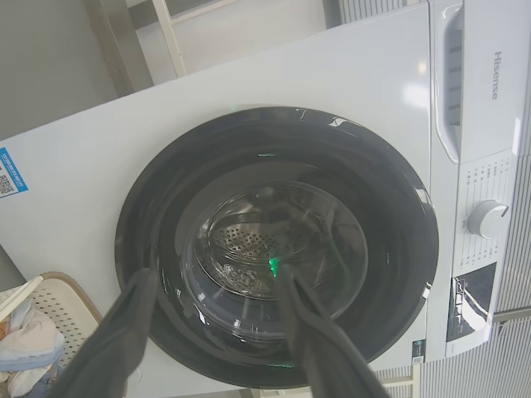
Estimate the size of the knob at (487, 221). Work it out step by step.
Physical size ≈ 5.3 cm
Endpoints: (482, 236), (496, 201)
Size in the image = √((496 - 482)² + (236 - 201)²) = 38 px
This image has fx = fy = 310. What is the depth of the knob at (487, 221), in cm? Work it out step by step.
Depth = focal length · physical size / size in the image = 310 · 5.3 / 38 = 43.2 cm
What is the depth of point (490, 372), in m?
1.797
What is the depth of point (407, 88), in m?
0.379
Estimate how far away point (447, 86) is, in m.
0.377
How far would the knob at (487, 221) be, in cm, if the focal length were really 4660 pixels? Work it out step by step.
Depth = focal length · physical size / size in the image = 4660 · 5.3 / 38 = 649.9 cm
